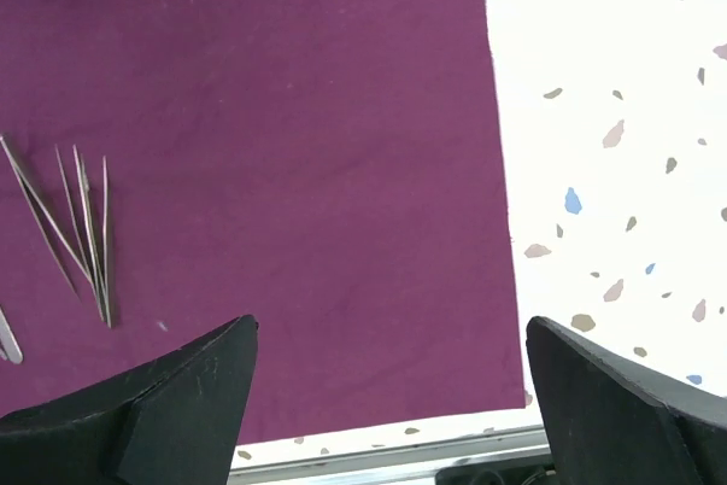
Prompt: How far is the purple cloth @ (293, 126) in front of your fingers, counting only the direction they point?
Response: 20.2 cm

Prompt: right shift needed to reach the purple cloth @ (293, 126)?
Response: No

